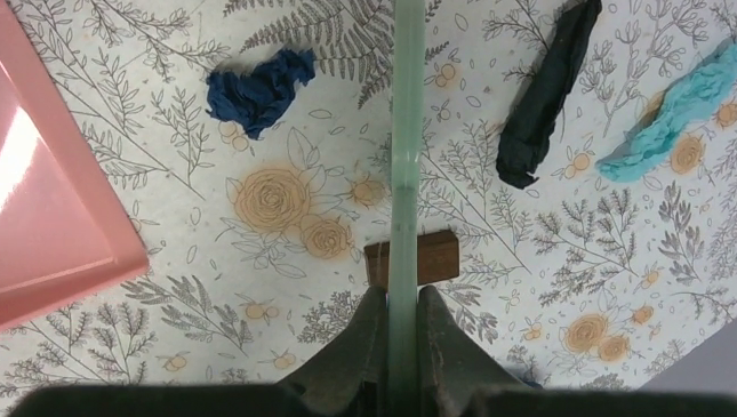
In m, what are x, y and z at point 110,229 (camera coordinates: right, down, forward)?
(-0.140, 0.012, 0.279)

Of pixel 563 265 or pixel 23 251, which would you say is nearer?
pixel 23 251

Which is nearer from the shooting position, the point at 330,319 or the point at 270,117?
the point at 270,117

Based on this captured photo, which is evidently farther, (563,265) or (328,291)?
(563,265)

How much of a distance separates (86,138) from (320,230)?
0.428 ft

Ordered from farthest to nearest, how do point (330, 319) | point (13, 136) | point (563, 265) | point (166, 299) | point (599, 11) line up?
1. point (563, 265)
2. point (330, 319)
3. point (166, 299)
4. point (599, 11)
5. point (13, 136)

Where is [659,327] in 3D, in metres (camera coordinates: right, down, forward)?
(0.258, 0.105, 0.413)

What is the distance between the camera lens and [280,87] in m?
0.250

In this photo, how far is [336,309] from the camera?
33.2 cm

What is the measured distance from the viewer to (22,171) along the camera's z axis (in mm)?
259

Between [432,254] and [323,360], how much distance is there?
231mm

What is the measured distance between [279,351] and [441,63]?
213mm

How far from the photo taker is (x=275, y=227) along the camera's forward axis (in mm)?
299

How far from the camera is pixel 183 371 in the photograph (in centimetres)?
32.7

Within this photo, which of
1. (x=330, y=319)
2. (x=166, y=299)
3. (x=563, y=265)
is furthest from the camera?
(x=563, y=265)

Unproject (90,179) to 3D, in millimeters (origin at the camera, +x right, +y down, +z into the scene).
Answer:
(-143, -14, 266)

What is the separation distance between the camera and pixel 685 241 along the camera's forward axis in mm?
377

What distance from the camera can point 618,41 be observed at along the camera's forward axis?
29.6 centimetres

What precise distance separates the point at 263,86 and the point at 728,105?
316mm

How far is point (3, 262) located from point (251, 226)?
129mm

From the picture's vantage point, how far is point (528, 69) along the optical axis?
0.291 m

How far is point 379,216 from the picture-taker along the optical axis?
31.0 cm

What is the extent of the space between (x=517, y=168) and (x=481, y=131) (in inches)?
1.23
